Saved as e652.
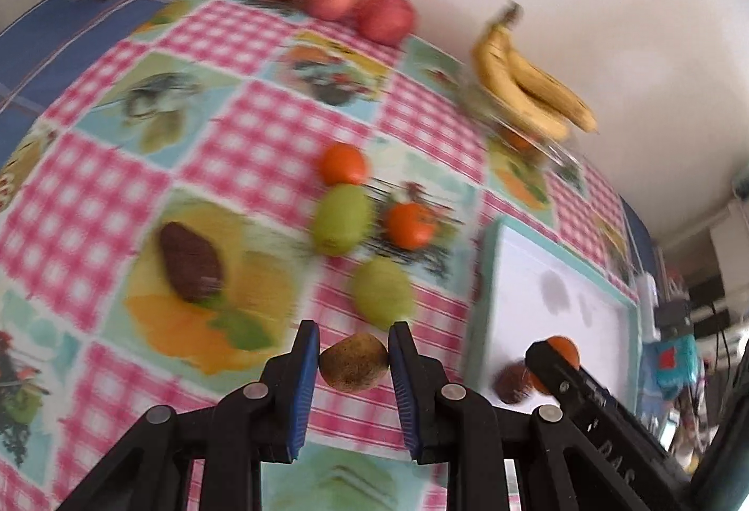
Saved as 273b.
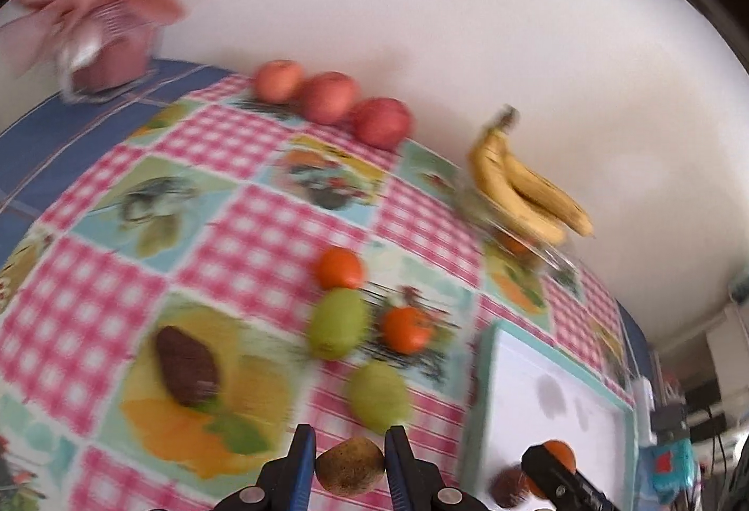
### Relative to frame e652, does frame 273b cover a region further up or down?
Up.

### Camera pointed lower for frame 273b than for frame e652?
No.

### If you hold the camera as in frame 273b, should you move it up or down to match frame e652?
Down.

